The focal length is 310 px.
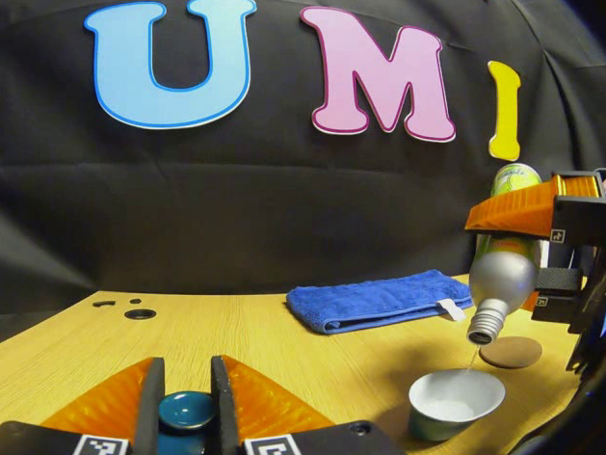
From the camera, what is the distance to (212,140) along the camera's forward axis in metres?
0.523

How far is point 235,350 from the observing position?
0.364 m

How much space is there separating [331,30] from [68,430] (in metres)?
0.720

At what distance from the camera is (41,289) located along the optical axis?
484mm

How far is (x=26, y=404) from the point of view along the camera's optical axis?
0.466 feet

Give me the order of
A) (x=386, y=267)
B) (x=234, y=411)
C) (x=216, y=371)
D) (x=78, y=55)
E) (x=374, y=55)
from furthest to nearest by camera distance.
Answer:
(x=386, y=267) > (x=374, y=55) > (x=78, y=55) > (x=216, y=371) > (x=234, y=411)

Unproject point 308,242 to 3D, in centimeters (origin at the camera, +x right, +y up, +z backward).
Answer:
(1.3, -3.4, -62.8)

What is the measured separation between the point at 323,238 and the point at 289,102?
30.6 centimetres

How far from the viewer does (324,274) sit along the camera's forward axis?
0.660 metres

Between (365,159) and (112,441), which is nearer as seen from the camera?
(112,441)

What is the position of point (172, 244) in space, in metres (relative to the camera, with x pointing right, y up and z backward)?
(-0.250, -0.038, -0.558)

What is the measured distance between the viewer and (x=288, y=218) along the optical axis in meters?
0.603

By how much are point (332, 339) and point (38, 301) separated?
24.52 inches

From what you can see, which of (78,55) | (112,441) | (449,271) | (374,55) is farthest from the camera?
(449,271)

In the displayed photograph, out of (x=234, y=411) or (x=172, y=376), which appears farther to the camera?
(x=172, y=376)

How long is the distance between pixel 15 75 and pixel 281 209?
2.121 ft

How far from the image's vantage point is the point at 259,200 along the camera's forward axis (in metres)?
0.578

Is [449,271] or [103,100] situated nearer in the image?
[103,100]

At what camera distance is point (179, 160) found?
0.517 m

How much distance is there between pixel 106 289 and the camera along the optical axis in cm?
54.7

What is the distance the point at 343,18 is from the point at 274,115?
12.26 inches

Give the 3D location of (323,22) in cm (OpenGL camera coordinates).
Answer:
(9.1, 46.6, -51.5)
